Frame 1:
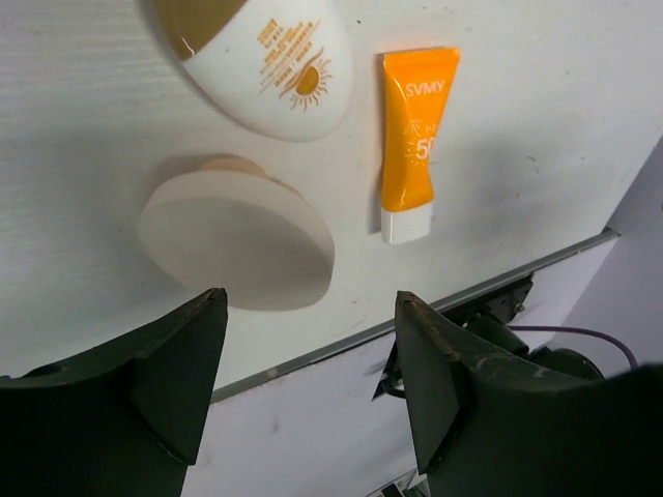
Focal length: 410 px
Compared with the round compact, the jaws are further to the right in the image.
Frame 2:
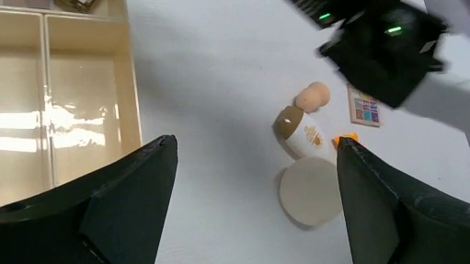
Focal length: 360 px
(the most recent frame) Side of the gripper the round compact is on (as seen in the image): right
